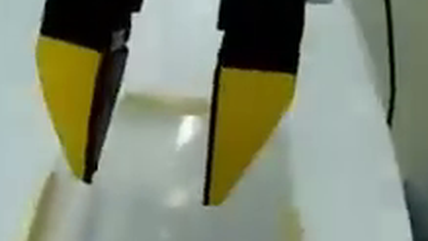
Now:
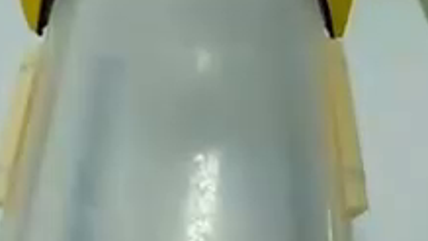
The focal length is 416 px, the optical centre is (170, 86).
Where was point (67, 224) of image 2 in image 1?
out of view
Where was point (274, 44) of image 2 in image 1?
[256, 192]
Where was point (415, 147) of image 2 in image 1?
out of view
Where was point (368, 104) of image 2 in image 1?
out of view
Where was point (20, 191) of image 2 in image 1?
out of view
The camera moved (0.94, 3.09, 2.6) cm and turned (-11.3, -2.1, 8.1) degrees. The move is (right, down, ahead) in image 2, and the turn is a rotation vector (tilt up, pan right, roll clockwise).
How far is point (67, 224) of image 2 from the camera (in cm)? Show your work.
Match in image 1: out of view, so can't triangulate
Depth: about 18.7 cm
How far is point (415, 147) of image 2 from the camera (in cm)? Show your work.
Match in image 1: out of view, so can't triangulate
Depth: about 19.0 cm
